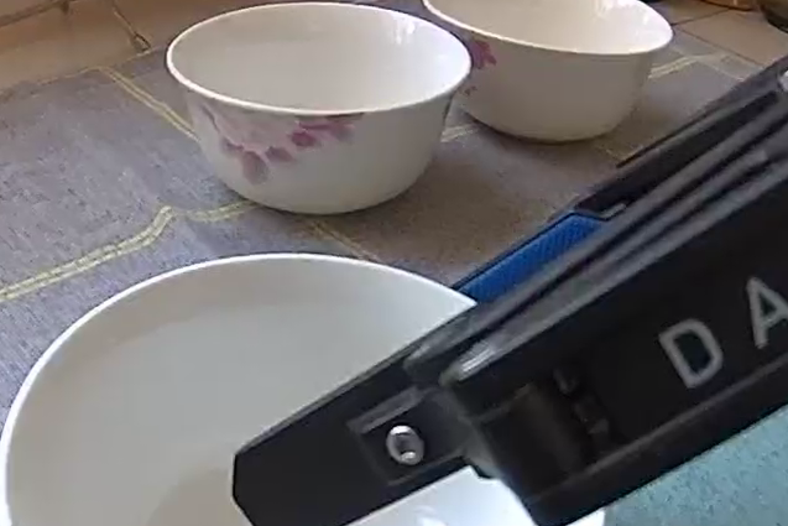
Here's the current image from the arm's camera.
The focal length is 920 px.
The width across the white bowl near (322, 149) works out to 0.088 m.
